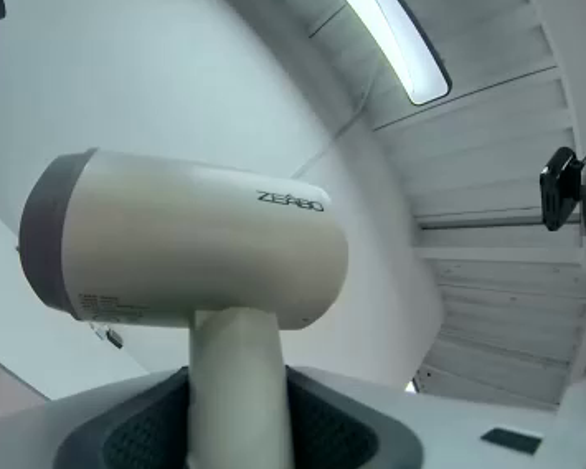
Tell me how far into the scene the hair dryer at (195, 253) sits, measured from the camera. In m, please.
0.085
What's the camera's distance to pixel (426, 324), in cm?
196.3
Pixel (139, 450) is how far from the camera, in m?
0.050
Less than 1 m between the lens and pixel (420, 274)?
No
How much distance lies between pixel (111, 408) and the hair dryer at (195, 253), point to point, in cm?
6.0
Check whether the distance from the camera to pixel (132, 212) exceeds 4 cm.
Yes
